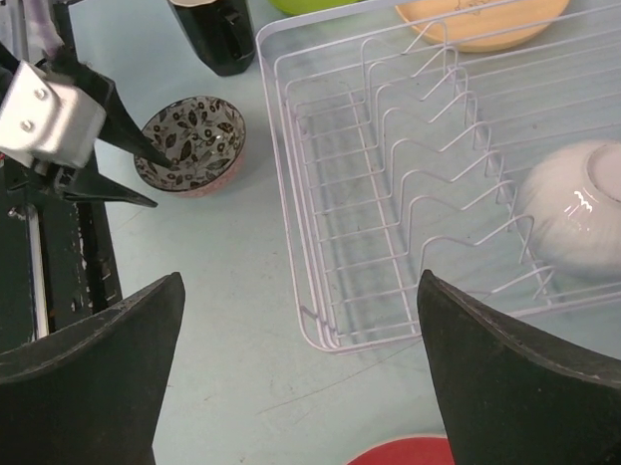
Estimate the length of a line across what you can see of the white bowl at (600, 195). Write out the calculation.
Physical span ≈ 10.2 cm
Opposite edges: (602, 140), (602, 277)
Span in pixels = 277 - 140 = 137 px
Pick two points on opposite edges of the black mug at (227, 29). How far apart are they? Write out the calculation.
Physical span ≈ 7.1 cm
Opposite edges: (188, 38), (250, 25)
Span in pixels = √((250 - 188)² + (38 - 25)²) = 63 px
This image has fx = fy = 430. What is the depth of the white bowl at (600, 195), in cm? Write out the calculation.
Depth = focal length · physical span / span in pixels = 430 · 10.2 / 137 = 32.0 cm
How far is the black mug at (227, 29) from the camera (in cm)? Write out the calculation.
Depth = focal length · physical span / span in pixels = 430 · 7.1 / 63 = 48.5 cm
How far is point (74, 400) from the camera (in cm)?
7.8
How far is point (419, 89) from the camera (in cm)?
48.3
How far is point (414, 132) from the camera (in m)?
0.459
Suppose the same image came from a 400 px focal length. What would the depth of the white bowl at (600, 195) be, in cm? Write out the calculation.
Depth = focal length · physical span / span in pixels = 400 · 10.2 / 137 = 29.8 cm
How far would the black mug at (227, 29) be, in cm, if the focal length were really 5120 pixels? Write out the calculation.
Depth = focal length · physical span / span in pixels = 5120 · 7.1 / 63 = 577.0 cm
